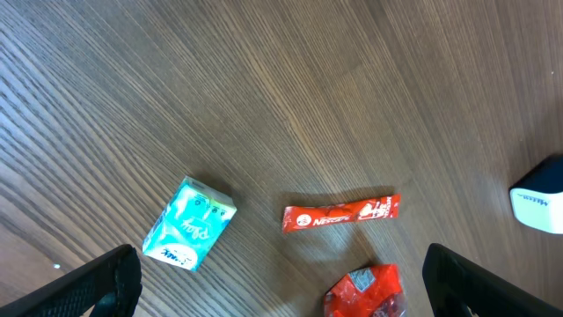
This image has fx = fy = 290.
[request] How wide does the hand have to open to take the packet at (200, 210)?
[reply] about 0.05 metres
